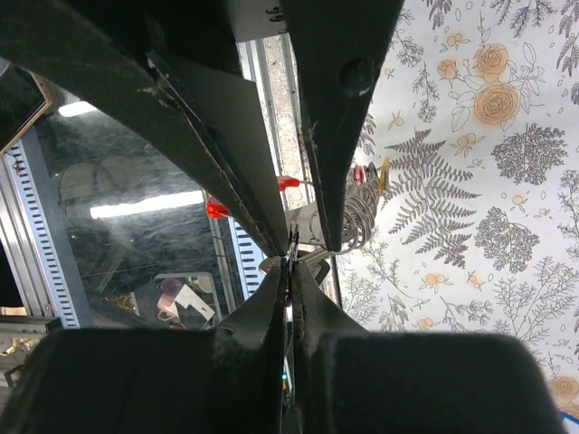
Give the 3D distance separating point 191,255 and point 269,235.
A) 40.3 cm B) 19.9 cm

A)

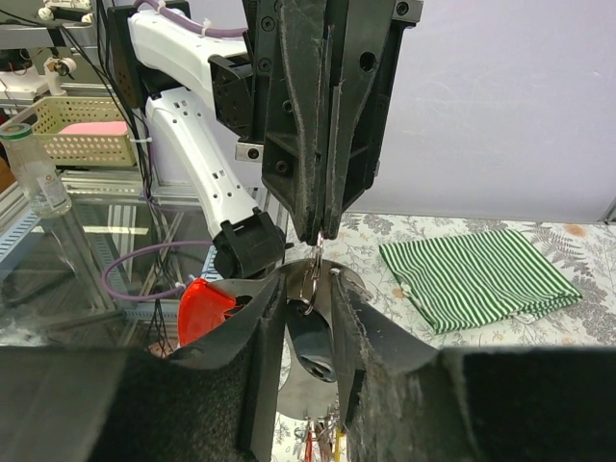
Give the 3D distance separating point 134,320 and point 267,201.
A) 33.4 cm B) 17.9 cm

A)

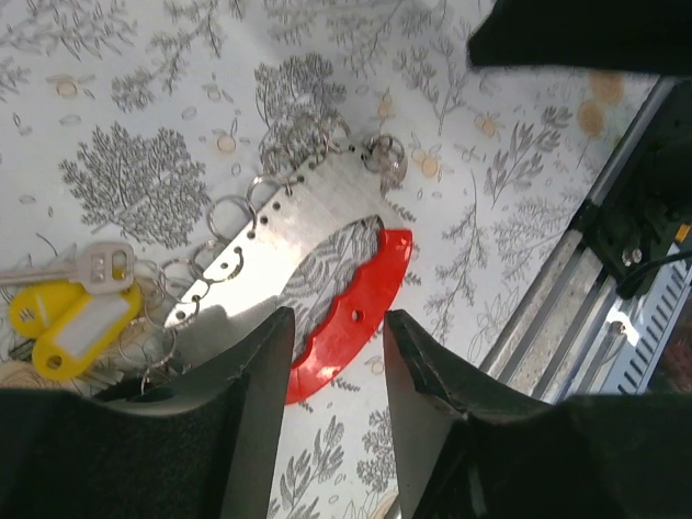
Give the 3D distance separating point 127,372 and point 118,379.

0.4 cm

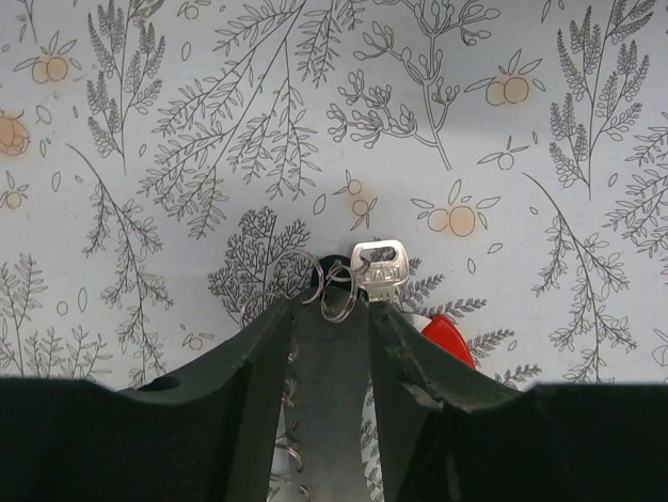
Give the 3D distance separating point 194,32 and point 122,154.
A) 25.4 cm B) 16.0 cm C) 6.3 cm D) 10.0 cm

C)

